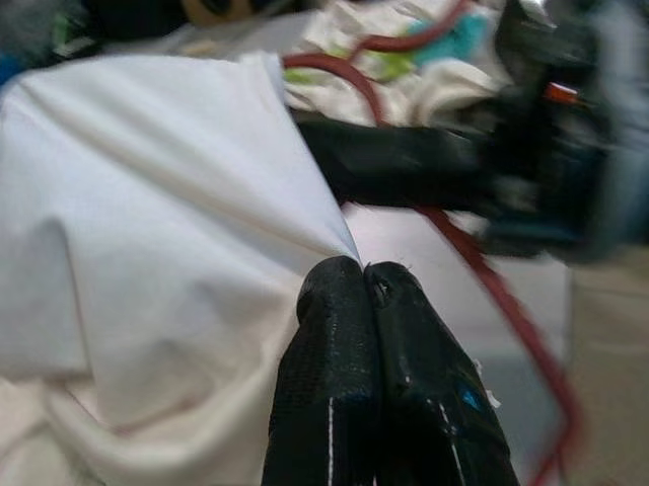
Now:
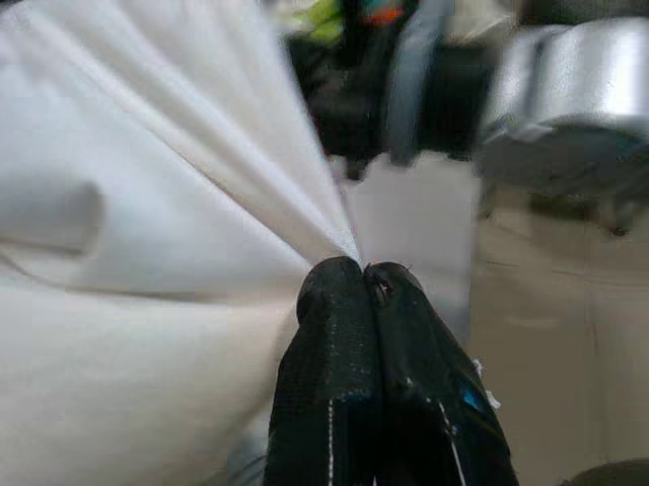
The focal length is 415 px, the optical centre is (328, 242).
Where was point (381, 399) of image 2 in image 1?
on the gripper
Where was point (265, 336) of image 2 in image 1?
hidden
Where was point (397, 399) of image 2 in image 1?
on the gripper
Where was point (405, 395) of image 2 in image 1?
on the gripper
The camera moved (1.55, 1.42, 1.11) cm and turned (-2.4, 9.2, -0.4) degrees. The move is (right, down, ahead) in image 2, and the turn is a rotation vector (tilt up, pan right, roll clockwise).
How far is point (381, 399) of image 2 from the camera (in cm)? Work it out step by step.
In image 1: it moves with the camera, so can't triangulate
Depth ≈ 6.0 cm
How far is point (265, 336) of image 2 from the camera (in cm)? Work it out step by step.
In image 1: hidden, so can't triangulate
Depth ≈ 9.8 cm
